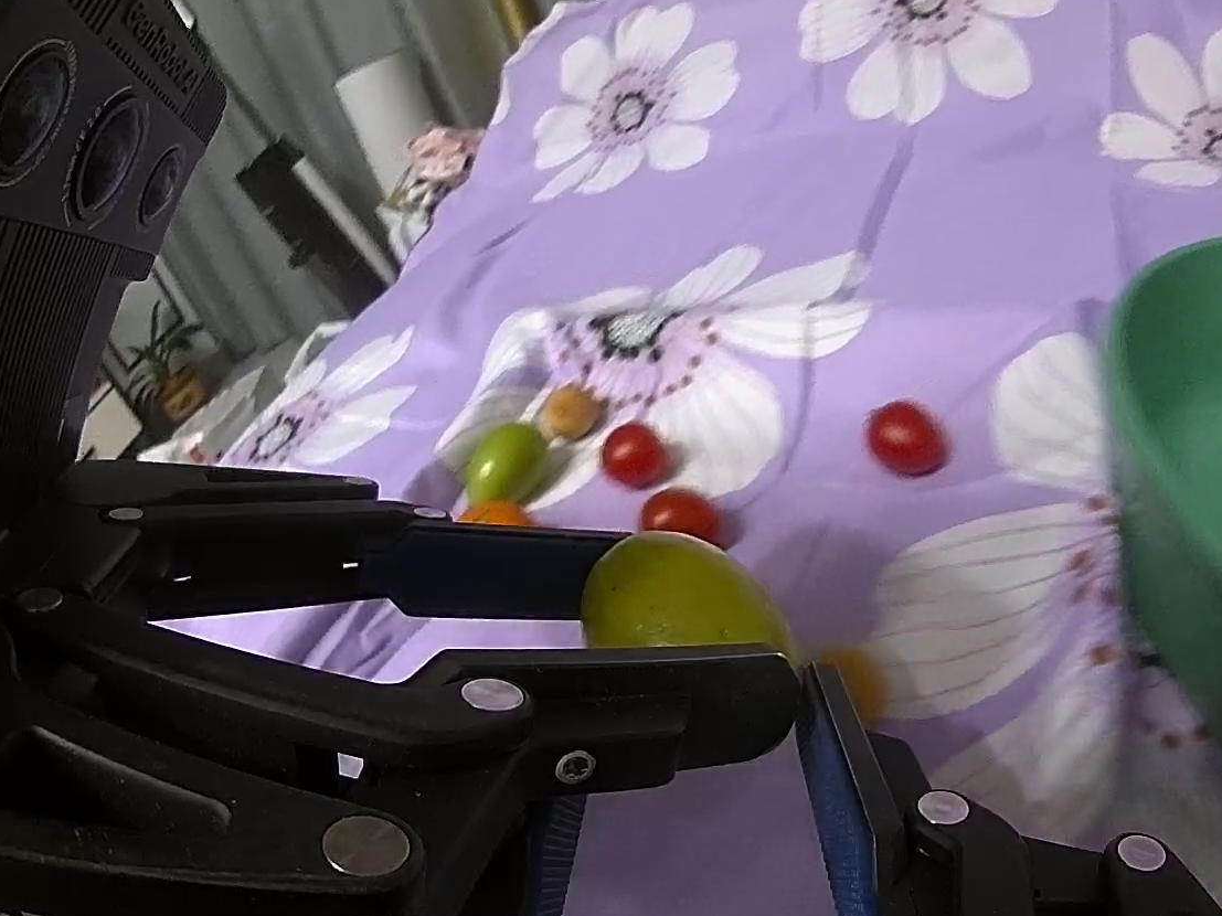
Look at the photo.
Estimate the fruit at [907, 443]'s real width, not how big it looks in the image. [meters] 0.031m
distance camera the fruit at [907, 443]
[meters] 0.242m
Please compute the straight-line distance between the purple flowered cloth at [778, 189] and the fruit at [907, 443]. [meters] 0.337m
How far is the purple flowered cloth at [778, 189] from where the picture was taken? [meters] 0.492m
